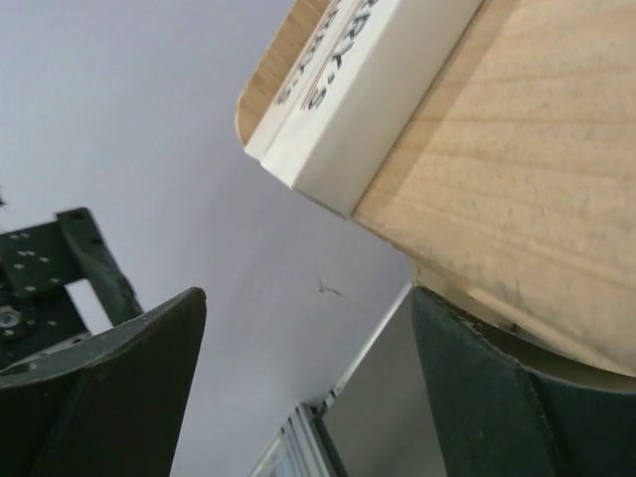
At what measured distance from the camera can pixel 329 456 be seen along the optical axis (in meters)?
0.726

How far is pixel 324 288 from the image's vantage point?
0.790 meters

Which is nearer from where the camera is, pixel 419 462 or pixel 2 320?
pixel 2 320

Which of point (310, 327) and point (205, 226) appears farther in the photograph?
point (310, 327)

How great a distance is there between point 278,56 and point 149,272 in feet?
1.700

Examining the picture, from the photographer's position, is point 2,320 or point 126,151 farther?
point 126,151

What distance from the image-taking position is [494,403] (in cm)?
8.2

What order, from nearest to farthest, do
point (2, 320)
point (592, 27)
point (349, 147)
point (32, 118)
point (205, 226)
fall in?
point (592, 27), point (349, 147), point (2, 320), point (32, 118), point (205, 226)

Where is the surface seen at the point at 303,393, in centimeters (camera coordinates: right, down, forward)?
(-3.2, 33.6, 86.3)

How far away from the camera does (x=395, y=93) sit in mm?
158

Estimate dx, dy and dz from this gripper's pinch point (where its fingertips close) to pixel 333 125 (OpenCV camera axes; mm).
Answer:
(10, -66, 5)

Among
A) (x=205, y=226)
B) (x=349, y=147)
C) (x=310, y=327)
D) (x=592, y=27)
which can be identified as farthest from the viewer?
(x=310, y=327)

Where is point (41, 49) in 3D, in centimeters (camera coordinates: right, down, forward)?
(-36.8, -25.6, 51.2)

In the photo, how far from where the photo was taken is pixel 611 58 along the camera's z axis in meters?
0.099

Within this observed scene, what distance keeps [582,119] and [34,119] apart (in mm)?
652

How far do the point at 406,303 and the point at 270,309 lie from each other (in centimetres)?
26.3

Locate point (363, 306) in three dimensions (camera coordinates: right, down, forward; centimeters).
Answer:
(9.7, 13.9, 83.6)

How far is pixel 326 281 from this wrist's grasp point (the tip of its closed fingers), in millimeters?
640

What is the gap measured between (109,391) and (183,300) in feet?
0.153

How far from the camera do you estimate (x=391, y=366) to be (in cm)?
69.9

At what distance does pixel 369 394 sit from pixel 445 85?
2.146 feet

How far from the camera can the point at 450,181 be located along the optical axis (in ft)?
0.427

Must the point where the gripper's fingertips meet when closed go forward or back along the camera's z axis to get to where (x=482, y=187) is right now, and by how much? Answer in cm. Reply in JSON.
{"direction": "back", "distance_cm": 3.2}

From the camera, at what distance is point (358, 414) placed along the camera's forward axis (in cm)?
70.9

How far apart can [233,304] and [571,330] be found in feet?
2.288

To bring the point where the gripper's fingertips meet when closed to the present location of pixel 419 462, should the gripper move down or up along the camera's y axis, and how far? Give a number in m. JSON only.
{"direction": "down", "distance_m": 0.304}

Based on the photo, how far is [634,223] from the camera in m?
0.078
